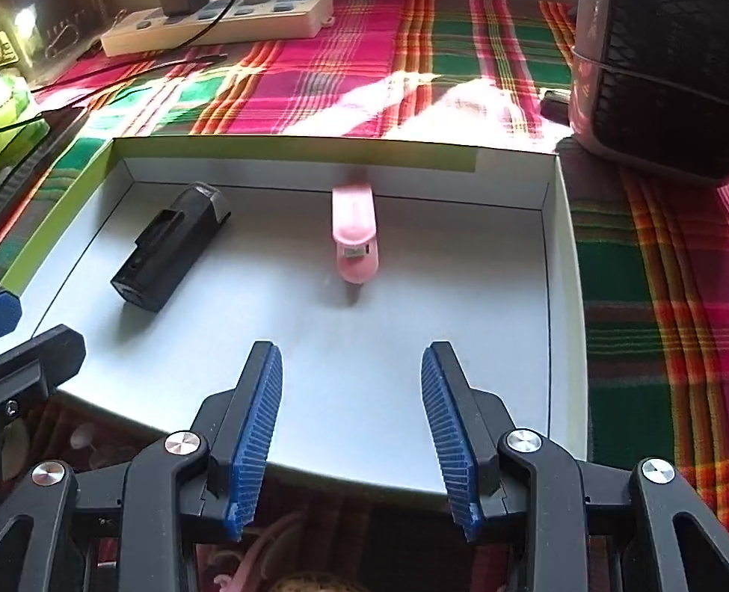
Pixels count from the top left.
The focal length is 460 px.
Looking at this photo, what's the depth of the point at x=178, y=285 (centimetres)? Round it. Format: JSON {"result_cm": 20}
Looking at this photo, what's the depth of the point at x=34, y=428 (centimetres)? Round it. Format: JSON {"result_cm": 16}
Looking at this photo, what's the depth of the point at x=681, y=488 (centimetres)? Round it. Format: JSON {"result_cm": 6}
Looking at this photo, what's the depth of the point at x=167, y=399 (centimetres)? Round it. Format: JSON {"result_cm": 17}
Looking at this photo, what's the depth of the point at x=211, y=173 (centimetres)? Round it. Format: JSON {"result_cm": 23}
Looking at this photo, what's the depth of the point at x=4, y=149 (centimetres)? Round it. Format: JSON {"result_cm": 29}
